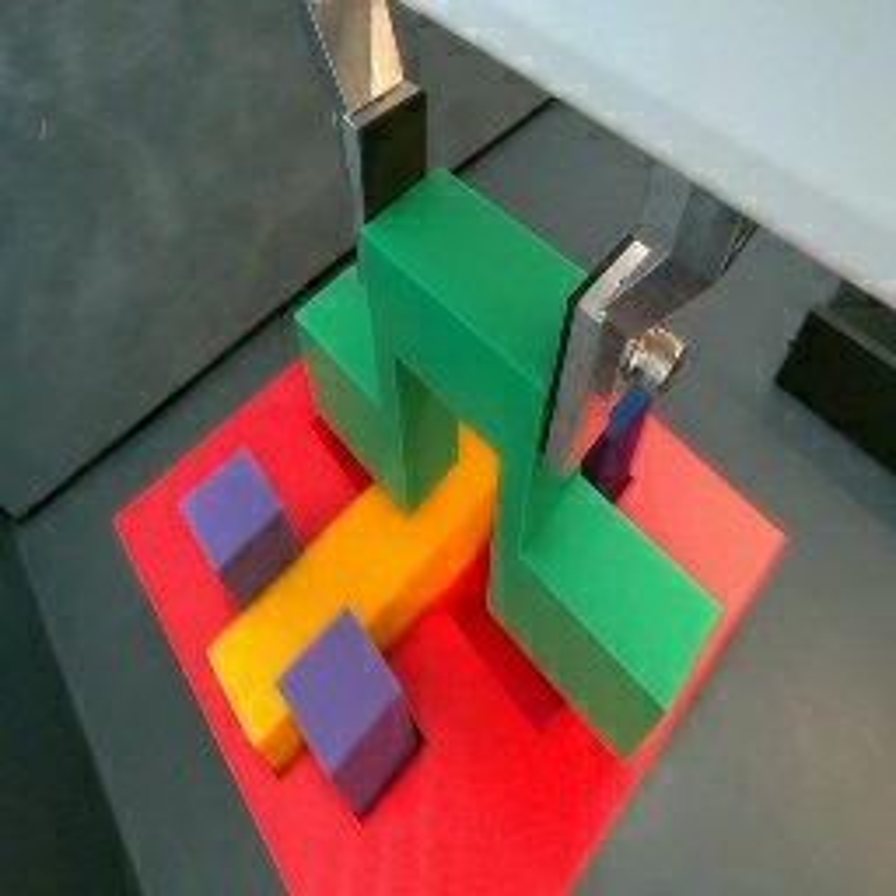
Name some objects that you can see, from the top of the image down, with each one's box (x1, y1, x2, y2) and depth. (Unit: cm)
1. red square board: [116, 364, 784, 896], 20.8 cm
2. yellow rectangular block: [210, 430, 497, 770], 22.4 cm
3. purple block: [178, 448, 301, 606], 20.6 cm
4. purple block: [280, 609, 416, 816], 17.1 cm

